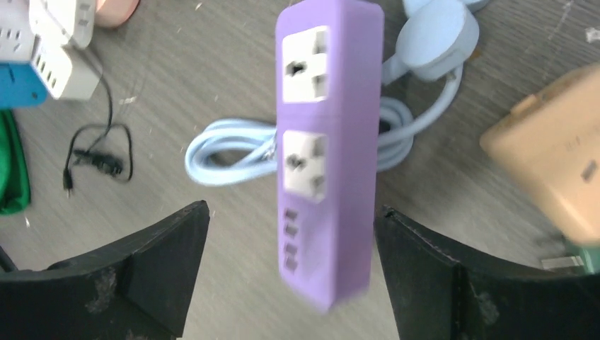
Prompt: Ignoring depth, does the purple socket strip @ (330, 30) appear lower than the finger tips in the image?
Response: Nope

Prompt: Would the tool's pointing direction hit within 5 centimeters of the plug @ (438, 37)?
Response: Nope

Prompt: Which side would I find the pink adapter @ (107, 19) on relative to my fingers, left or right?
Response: Left

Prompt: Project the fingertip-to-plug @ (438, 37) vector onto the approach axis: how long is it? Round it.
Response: ~6 centimeters

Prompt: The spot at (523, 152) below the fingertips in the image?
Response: Nope

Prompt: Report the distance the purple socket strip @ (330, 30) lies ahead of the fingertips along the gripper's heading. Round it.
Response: ~4 centimeters

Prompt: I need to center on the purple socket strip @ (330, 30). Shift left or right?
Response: Right

